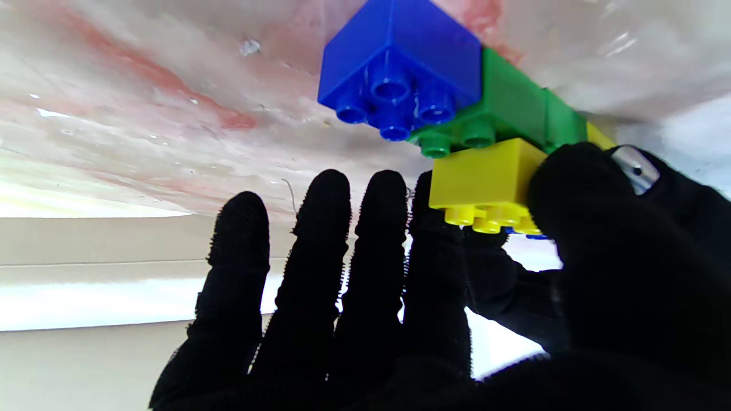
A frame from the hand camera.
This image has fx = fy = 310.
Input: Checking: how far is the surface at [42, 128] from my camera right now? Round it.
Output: roughly 18 cm
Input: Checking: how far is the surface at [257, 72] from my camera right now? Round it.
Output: roughly 11 cm
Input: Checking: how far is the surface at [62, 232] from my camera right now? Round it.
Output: roughly 39 cm
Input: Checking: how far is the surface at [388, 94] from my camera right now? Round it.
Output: roughly 7 cm
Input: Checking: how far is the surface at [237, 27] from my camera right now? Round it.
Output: roughly 9 cm
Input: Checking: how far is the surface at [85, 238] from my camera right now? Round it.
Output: roughly 39 cm
